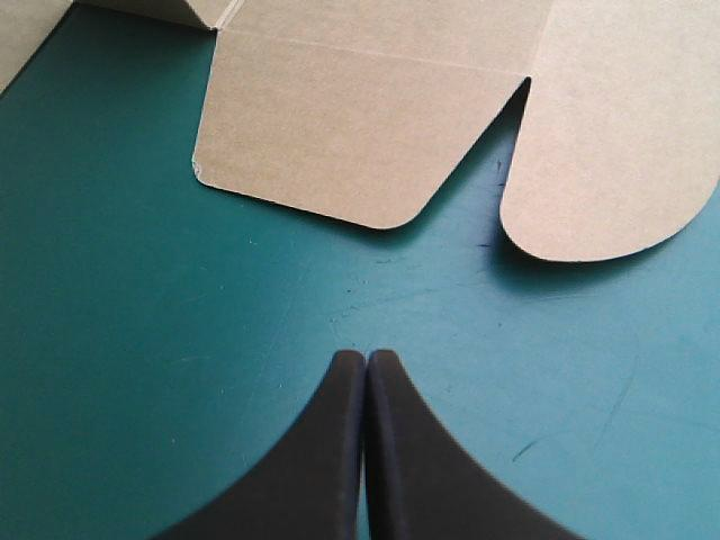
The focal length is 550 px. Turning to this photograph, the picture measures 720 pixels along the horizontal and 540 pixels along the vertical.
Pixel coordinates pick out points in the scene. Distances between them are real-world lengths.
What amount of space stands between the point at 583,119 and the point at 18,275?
0.277 metres

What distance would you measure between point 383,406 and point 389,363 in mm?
17

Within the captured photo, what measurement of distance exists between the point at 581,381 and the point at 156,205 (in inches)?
8.36

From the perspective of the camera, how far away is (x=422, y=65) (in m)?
0.285

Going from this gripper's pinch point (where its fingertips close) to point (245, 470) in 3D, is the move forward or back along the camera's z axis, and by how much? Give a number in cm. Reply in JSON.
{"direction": "forward", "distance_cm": 9.9}

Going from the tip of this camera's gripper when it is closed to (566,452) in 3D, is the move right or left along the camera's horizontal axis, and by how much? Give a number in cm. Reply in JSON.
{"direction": "right", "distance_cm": 7.8}

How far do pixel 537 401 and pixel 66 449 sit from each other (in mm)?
193

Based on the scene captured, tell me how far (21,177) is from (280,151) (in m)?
0.138

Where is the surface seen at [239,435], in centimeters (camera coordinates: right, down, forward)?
(-4.9, 7.8, 22.8)

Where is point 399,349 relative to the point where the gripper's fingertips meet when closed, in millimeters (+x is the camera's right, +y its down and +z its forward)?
(16, 13, 115)

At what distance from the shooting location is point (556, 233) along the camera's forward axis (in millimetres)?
242

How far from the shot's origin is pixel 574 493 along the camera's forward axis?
0.208 meters

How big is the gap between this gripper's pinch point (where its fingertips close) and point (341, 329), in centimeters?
12.2

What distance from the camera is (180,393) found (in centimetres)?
23.7

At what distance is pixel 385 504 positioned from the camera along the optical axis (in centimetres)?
6.9

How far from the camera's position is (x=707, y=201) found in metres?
0.248

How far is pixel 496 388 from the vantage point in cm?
22.7

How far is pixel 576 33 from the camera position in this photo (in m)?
0.276

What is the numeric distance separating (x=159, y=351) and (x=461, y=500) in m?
0.205

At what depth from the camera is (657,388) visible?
8.68 inches

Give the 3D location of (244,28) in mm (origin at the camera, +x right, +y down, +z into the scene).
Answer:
(-66, -124, 322)

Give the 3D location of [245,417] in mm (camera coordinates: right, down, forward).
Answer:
(-47, 72, 230)
